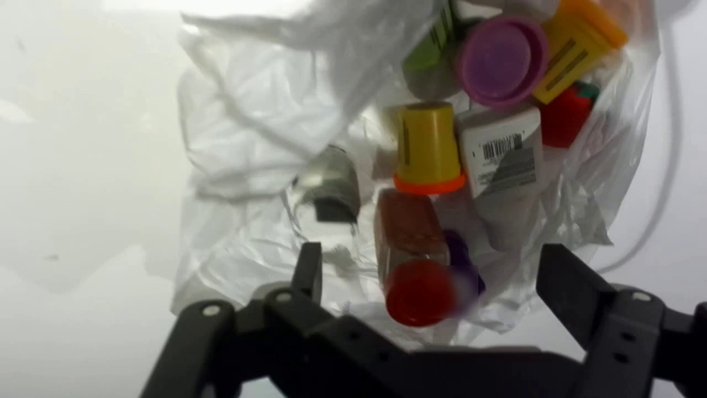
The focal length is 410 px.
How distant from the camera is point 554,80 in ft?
0.837

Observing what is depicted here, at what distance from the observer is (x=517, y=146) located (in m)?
0.280

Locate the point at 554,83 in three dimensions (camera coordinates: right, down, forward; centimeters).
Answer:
(12.5, -7.5, 25.6)

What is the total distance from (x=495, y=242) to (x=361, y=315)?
0.126 m

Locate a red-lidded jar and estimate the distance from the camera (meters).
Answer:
(417,296), 0.243 meters

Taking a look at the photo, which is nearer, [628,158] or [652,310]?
[652,310]

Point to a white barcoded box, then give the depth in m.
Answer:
(500, 152), 0.281 m

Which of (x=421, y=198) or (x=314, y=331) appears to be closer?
(x=314, y=331)

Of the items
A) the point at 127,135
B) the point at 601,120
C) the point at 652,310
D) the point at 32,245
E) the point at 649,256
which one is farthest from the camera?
the point at 649,256

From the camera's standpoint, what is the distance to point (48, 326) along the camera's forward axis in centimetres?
38.8

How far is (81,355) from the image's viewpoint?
41.0 cm

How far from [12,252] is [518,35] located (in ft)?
1.391

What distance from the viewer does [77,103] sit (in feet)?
0.937

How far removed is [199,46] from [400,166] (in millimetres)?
157

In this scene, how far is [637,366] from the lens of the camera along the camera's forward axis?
82mm

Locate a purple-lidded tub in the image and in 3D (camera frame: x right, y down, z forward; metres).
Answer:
[501,60], at (0.085, -0.082, 0.238)

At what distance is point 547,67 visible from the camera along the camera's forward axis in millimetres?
251

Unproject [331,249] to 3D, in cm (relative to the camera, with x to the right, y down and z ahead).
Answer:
(-2.1, 4.1, 34.4)

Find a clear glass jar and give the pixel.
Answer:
(334, 185)

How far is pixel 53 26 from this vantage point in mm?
261

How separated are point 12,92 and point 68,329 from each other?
0.231 metres
